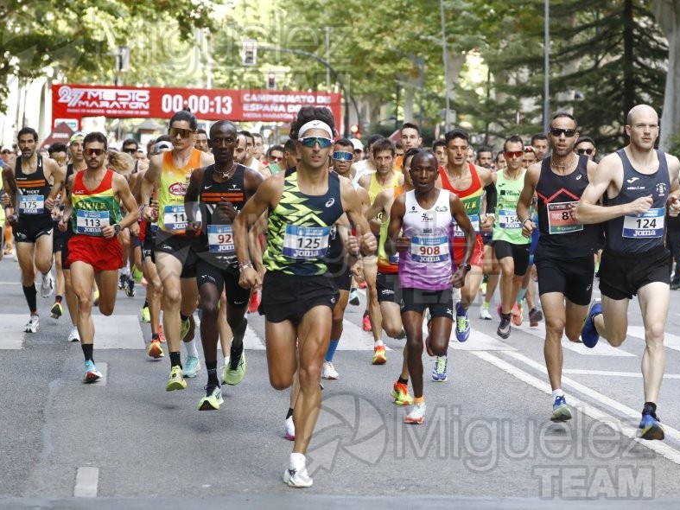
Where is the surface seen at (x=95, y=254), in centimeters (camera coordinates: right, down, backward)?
(-191, 0, -1069)

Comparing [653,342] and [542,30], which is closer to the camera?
[653,342]

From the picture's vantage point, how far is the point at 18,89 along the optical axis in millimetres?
58490

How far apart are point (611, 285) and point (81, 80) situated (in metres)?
59.7

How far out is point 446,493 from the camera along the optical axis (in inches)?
265

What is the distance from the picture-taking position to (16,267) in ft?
77.2

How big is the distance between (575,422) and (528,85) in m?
35.6

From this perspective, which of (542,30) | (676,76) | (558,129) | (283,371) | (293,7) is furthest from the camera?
(293,7)

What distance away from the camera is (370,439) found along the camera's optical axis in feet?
26.8

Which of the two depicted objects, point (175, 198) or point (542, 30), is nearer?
point (175, 198)

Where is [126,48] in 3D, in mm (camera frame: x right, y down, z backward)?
(-7634, -7371, -48928)

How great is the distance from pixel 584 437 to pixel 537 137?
717 centimetres

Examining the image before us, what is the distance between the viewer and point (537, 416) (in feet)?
29.6

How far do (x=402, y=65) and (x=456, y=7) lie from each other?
16.7 meters

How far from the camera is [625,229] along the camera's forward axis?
8.57 m

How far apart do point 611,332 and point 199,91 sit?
44.3 metres

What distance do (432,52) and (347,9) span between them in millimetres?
11036

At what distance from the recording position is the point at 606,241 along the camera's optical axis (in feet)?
28.7

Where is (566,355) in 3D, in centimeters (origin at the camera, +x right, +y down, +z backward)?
(208, 93, -1261)

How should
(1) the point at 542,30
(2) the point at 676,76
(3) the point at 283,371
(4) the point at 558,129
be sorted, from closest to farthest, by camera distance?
(3) the point at 283,371 → (4) the point at 558,129 → (2) the point at 676,76 → (1) the point at 542,30

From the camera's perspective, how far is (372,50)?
65.8 metres

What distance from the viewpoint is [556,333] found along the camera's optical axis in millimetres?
8984
